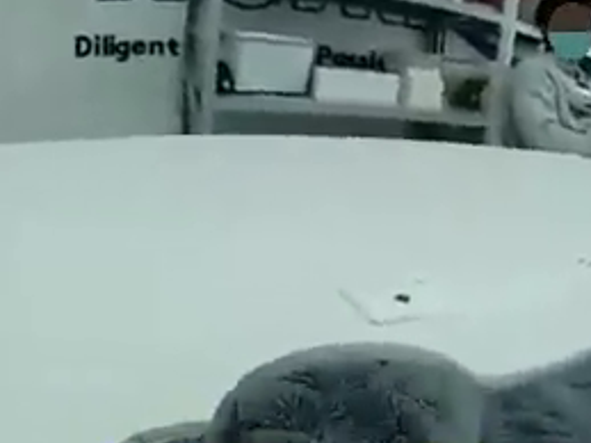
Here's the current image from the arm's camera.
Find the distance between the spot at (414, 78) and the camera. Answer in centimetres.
Approximately 164 centimetres

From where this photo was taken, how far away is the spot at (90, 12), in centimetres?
Approximately 177 centimetres

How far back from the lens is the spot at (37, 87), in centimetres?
Approximately 176 centimetres

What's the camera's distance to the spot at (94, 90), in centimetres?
Approximately 186 centimetres

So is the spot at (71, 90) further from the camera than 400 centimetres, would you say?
No

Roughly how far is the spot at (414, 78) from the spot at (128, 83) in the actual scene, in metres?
Approximately 1.16 metres

